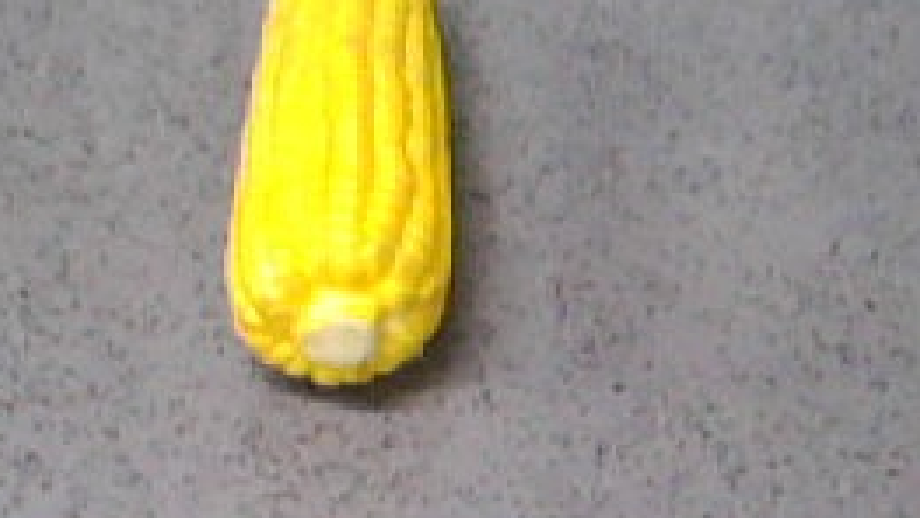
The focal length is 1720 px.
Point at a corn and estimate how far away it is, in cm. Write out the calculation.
Position in the image: (341, 232)
Endpoints: (243, 138), (446, 138)
Size in pixels = 446 - 243 = 203 px
Actual size: about 4.7 cm
Depth = focal length * actual size / size in pixels = 1720 * 4.7 / 203 = 39.8 cm
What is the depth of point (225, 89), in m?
0.48
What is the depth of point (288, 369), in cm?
38.5
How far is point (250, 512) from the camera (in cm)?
37.2
